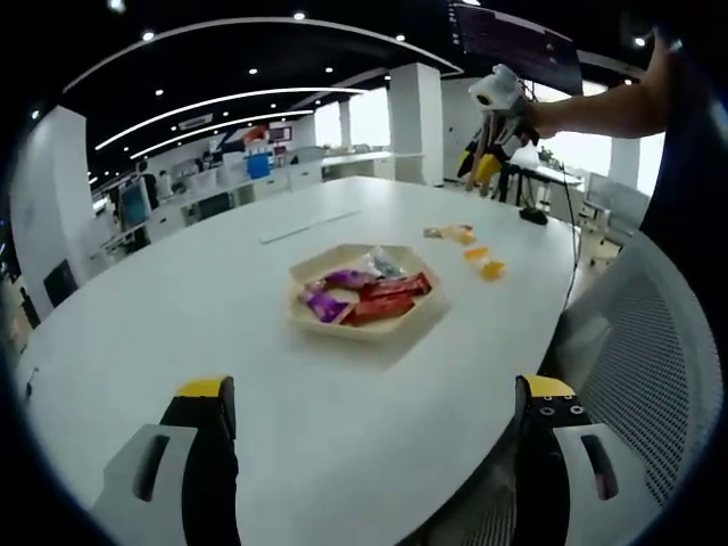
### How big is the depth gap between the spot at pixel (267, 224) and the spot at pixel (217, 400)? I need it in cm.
59.5

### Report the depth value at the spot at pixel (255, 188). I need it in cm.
207.6

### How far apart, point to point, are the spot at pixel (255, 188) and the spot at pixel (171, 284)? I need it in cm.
202.8

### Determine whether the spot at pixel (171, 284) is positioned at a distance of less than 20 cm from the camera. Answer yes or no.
No.

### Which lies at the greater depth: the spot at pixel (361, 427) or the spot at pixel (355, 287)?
spot at pixel (355, 287)

